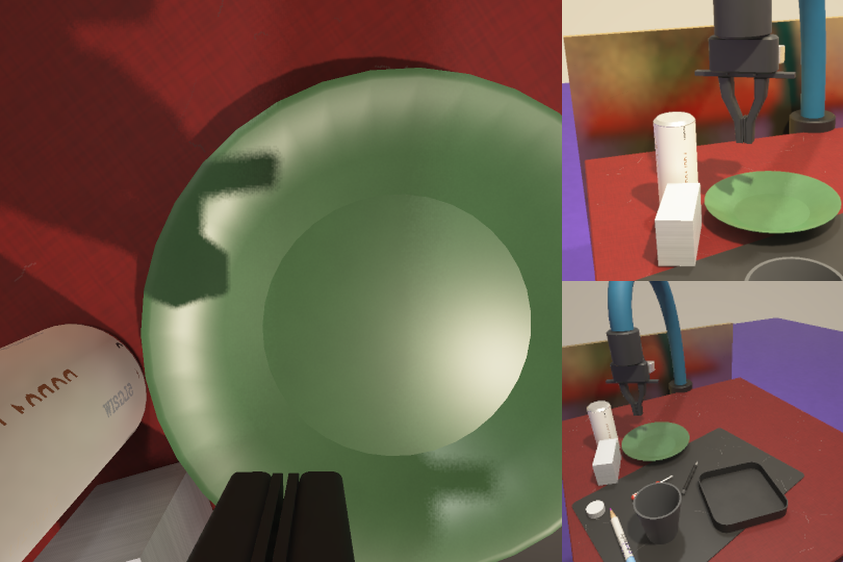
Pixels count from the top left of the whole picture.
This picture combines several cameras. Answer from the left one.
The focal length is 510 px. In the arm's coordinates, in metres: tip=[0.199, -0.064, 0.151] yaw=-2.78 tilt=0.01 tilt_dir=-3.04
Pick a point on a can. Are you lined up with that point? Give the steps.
Can: at (37, 434)
Where the gripper would land: (309, 355)
Offset right in the picture ≈ -0.066 m
Offset up in the picture ≈ -0.001 m
Picture right, in the arm's axes = (cos(yaw), sin(yaw)) = (cos(-2.78), sin(-2.78)) = (-0.935, -0.354)
Picture up, in the arm's axes = (-sin(yaw), cos(yaw)) = (0.354, -0.935)
Move = offset right × picture right + offset up × picture up = -0.066 × (-0.935, -0.354) + (-0.001) × (0.354, -0.935) = (0.061, 0.024) m
Target = tip + move = (0.199, -0.064) + (0.061, 0.024) = (0.260, -0.040) m
Distance to move = √(0.061² + 0.024²) = 0.066 m
Lined up (within 0.02 m)? 0.066 ≥ 0.02, so no
